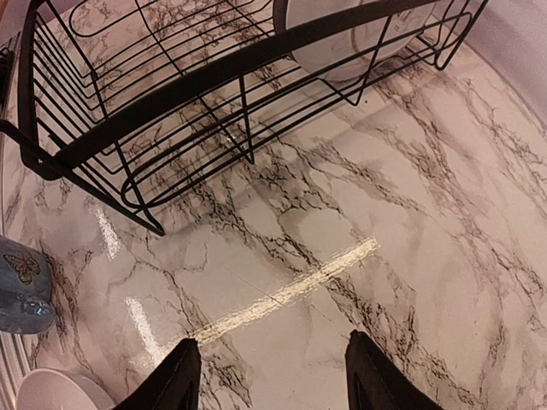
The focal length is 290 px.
Which of the gripper's sides, left or right, faces the grey butterfly mug from the wrist camera's view?
left
If the gripper must move away from the grey butterfly mug, should it shift left or right in this view?
right
With the camera turning rightward, would whatever is at the centre of the current view leave the shot earlier or later than the white bowl seen at (x=48, y=389)?
later
